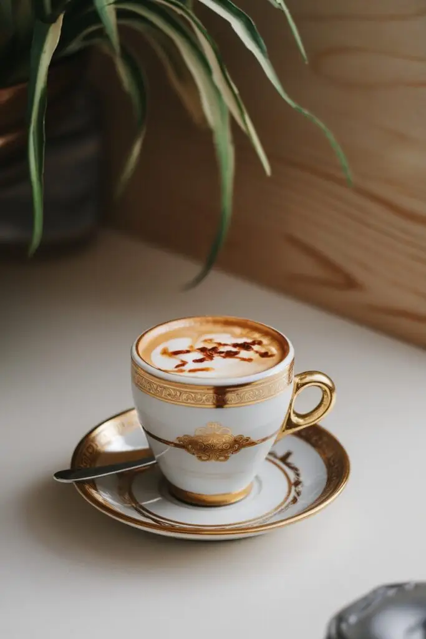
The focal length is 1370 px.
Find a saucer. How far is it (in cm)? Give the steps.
Pixel: (259, 512)
Edges: (77, 483), (343, 487)
Span in pixels = √((343 − 77)² + (487 − 483)²) = 266 px
Physical span ≈ 14.5 cm
Depth = focal length × physical span ÷ span in pixels = 1370 × 14.5 ÷ 266 = 74.7 cm
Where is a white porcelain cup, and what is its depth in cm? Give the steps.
Pixel: (219, 420)
Edges: (149, 440), (333, 390)
Span in pixels = √((333 − 149)² + (440 − 390)²) = 191 px
Physical span ≈ 9.9 cm
Depth = focal length × physical span ÷ span in pixels = 1370 × 9.9 ÷ 191 = 71.0 cm
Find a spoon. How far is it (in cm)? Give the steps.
Pixel: (101, 470)
Edges: (54, 478), (155, 461)
Span in pixels = √((155 − 54)² + (478 − 461)²) = 102 px
Physical span ≈ 5.5 cm
Depth = focal length × physical span ÷ span in pixels = 1370 × 5.5 ÷ 102 = 73.9 cm
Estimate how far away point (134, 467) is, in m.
0.750
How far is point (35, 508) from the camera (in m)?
0.747
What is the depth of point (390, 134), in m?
0.934
